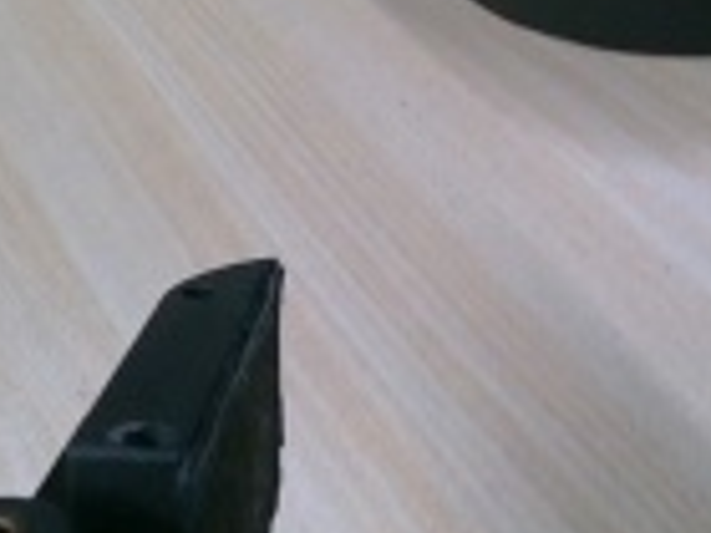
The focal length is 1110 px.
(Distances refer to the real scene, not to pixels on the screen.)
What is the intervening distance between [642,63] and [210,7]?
0.095 meters

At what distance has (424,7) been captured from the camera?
21.8 cm

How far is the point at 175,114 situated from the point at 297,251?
0.153 feet

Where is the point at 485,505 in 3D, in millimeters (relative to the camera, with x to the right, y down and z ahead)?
(20, 36, 168)

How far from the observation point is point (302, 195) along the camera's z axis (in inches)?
8.14

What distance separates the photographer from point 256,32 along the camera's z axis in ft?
0.756

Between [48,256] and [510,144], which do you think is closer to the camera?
[510,144]

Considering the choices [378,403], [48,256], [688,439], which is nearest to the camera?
[688,439]

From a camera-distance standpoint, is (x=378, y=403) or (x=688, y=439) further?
(x=378, y=403)

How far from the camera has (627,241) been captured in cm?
18.0

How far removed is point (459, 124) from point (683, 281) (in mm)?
52

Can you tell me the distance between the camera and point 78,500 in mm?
72

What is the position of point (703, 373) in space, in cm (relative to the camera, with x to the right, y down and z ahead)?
(5.3, 1.6, 16.5)

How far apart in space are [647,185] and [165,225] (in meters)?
0.091

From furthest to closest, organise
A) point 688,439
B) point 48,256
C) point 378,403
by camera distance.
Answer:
point 48,256 > point 378,403 > point 688,439

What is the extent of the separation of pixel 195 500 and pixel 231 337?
1.9 cm

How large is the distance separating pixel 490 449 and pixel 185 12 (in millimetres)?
122

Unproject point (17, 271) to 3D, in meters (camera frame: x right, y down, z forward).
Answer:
(-0.067, 0.001, 0.222)

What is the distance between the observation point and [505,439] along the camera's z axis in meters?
0.172

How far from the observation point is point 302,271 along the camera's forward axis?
0.653 ft

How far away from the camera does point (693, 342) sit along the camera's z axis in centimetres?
16.8

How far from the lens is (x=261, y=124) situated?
218 millimetres
